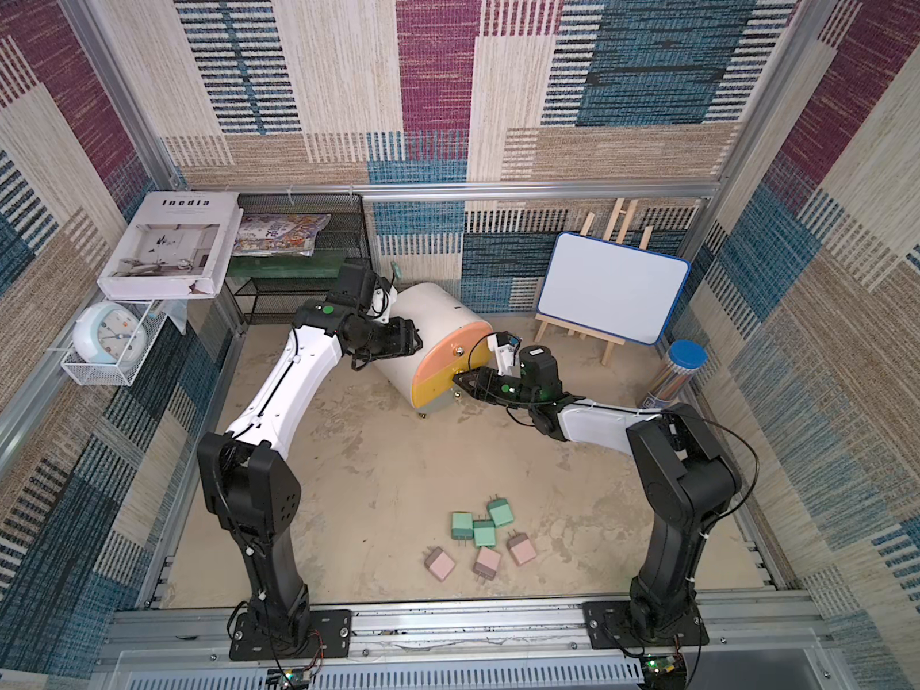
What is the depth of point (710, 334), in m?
1.041
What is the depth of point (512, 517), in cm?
86.2
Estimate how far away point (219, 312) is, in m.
1.182
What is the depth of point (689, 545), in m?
0.563
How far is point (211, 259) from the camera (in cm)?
74.1
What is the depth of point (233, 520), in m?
0.512
